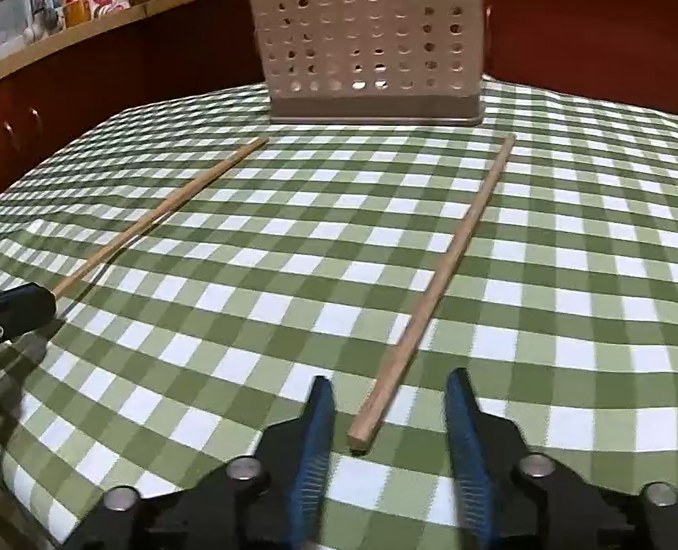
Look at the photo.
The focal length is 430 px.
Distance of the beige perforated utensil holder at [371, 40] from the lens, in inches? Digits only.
10.9
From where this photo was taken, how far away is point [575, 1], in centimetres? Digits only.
45.7
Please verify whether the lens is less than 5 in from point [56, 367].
No.
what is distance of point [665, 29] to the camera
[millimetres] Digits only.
409
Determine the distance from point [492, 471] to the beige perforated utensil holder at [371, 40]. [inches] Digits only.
11.5
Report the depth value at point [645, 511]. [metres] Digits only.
0.055
